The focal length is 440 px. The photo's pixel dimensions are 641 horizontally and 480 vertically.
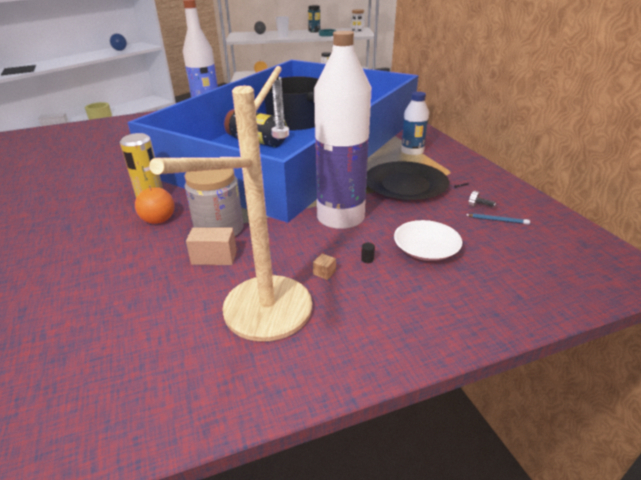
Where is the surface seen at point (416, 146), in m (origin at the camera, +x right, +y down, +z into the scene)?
(0.220, -0.215, 1.025)

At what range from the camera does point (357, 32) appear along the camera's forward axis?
246.4cm

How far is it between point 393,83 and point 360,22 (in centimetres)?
146.9

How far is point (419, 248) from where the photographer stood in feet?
2.387

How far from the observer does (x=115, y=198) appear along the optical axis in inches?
35.09

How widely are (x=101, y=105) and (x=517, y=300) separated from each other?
6.185 ft

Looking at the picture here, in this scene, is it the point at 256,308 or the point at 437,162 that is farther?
the point at 437,162

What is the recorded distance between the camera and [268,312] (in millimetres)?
594

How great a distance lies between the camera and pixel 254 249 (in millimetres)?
549

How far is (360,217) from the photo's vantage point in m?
0.794

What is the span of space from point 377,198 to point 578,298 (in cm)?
38.7

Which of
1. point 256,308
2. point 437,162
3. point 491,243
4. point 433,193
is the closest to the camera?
point 256,308

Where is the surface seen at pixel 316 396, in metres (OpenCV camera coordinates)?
(-0.005, 0.179, 0.501)

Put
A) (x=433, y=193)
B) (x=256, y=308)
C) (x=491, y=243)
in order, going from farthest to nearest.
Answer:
(x=433, y=193) > (x=491, y=243) > (x=256, y=308)

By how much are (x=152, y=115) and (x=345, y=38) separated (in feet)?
1.666

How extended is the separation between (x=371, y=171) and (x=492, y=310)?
1.410ft

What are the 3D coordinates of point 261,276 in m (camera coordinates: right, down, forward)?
(-0.076, 0.047, 0.570)

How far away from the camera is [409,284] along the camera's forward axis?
25.97 inches

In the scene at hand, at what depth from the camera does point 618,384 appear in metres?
0.965

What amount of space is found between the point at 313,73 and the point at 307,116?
0.221 meters

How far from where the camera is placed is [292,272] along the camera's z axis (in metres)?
0.686

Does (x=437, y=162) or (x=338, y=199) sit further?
(x=437, y=162)
